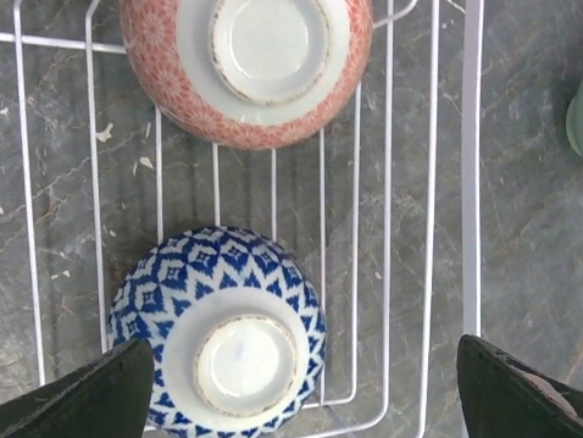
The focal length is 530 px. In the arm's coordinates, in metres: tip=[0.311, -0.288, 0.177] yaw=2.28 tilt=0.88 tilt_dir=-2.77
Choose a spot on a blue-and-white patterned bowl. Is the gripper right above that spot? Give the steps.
Blue-and-white patterned bowl: pixel (218, 337)
Where the gripper would land: (232, 316)
Gap right in the picture: about -0.006 m
Gap up in the picture: about -0.008 m
Picture right, in the arm's axes = (cos(yaw), sin(yaw)) = (cos(2.28), sin(2.28)) = (-0.651, 0.759)
Picture up, in the arm's axes = (-sin(yaw), cos(yaw)) = (-0.759, -0.651)
Move = gap right * picture right + gap up * picture up = -0.006 * (-0.651, 0.759) + (-0.008) * (-0.759, -0.651) = (0.010, 0.001) m
Target = tip + move = (0.311, -0.288) + (0.010, 0.001) = (0.321, -0.287) m
Length of the move = sqrt(0.010^2 + 0.001^2) = 0.010 m
Lined up (within 0.02 m)? 0.010 < 0.02, so yes
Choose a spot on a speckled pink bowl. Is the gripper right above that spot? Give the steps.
Speckled pink bowl: pixel (246, 57)
Where the gripper would land: (232, 316)
Gap right in the picture: about 0.001 m
Gap up in the picture: about 0.102 m
Picture right, in the arm's axes = (cos(yaw), sin(yaw)) = (cos(2.28), sin(2.28)) = (-0.651, 0.759)
Picture up, in the arm's axes = (-sin(yaw), cos(yaw)) = (-0.759, -0.651)
Move = gap right * picture right + gap up * picture up = 0.001 * (-0.651, 0.759) + 0.102 * (-0.759, -0.651) = (-0.078, -0.066) m
Target = tip + move = (0.311, -0.288) + (-0.078, -0.066) = (0.233, -0.354) m
Length of the move = sqrt((-0.078)^2 + (-0.066)^2) = 0.102 m
Lined up (within 0.02 m)? 0.102 >= 0.02, so no
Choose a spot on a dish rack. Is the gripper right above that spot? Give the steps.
Dish rack: pixel (473, 234)
Where the gripper would land: (232, 316)
Gap right in the picture: about 0.102 m
Gap up in the picture: about 0.035 m
Picture right, in the arm's axes = (cos(yaw), sin(yaw)) = (cos(2.28), sin(2.28)) = (-0.651, 0.759)
Picture up, in the arm's axes = (-sin(yaw), cos(yaw)) = (-0.759, -0.651)
Move = gap right * picture right + gap up * picture up = 0.102 * (-0.651, 0.759) + 0.035 * (-0.759, -0.651) = (-0.093, 0.055) m
Target = tip + move = (0.311, -0.288) + (-0.093, 0.055) = (0.218, -0.233) m
Length of the move = sqrt((-0.093)^2 + 0.055^2) = 0.108 m
Lined up (within 0.02 m)? 0.108 >= 0.02, so no
